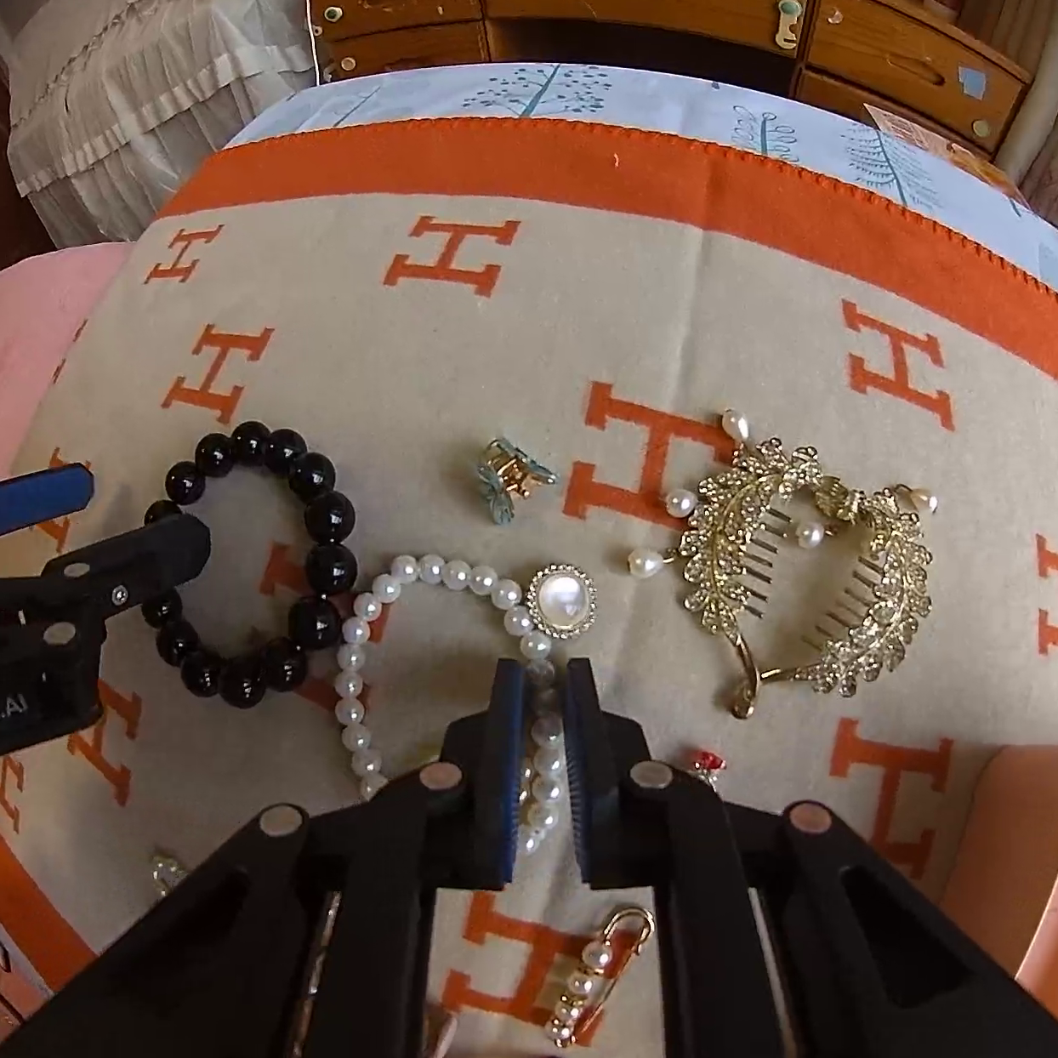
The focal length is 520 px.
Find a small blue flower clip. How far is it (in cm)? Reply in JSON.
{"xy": [509, 479], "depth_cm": 13.4}
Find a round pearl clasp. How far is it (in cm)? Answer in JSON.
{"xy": [561, 600], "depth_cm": 13.3}
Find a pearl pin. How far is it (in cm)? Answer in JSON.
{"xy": [594, 985], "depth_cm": 10.2}
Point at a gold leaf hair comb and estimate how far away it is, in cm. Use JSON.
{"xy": [811, 565], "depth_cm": 13.0}
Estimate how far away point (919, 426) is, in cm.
14.0
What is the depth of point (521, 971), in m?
0.105
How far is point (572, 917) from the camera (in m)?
0.109
